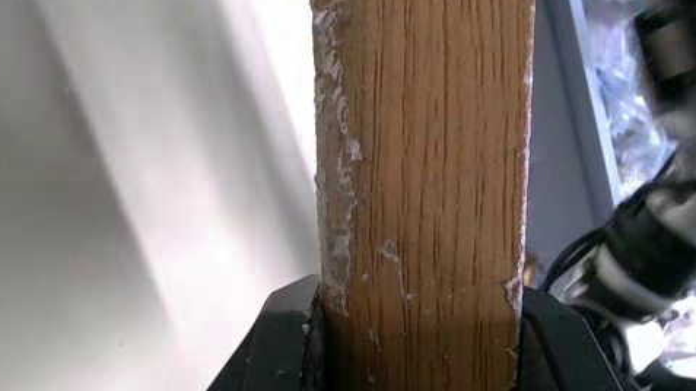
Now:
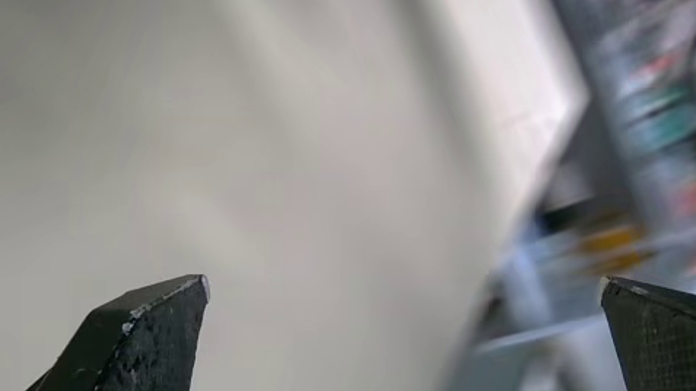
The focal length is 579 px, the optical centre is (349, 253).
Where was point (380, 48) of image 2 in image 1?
[278, 177]
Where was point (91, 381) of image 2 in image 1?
on the gripper
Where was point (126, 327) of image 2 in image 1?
on the gripper
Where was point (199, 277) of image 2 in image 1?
on the gripper
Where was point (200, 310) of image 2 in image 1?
on the gripper
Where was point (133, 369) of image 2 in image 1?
on the gripper
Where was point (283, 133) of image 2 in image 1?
[168, 307]
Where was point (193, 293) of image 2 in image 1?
on the gripper
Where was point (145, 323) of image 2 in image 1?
on the gripper
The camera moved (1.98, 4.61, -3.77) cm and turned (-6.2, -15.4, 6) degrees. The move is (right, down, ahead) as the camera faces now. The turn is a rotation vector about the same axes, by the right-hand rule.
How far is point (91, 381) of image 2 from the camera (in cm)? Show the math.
Match in image 1: it moves with the camera, so can't triangulate
Depth by eye ≈ 6.4 cm
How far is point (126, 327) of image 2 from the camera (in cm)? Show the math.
Match in image 1: it moves with the camera, so can't triangulate
Depth by eye ≈ 7.2 cm
